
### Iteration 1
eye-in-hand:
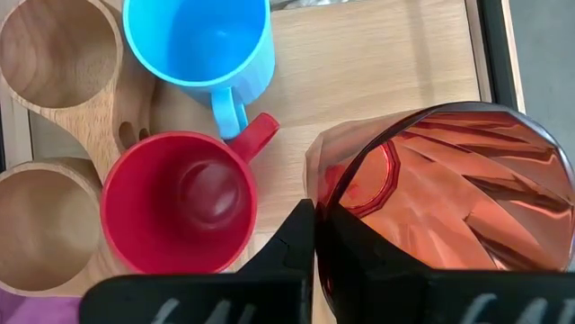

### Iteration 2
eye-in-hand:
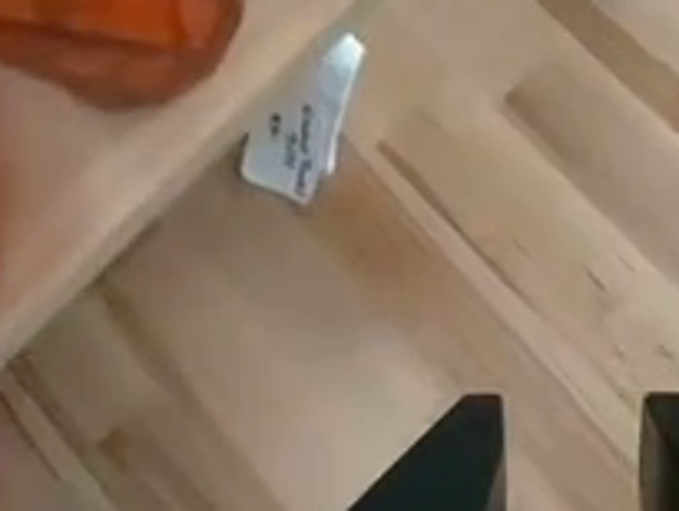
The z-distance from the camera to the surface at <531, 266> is 42.2 cm.
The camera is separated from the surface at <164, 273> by 46.4 cm.
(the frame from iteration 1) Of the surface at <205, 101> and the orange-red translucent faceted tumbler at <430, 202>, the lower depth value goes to the orange-red translucent faceted tumbler at <430, 202>.
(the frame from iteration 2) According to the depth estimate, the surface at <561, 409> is 40.8 cm from the camera.
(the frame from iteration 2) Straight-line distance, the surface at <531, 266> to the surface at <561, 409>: 5.7 cm.
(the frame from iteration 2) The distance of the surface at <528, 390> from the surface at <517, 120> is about 10.9 cm.
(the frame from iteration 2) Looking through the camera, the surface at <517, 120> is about 43.5 cm away.
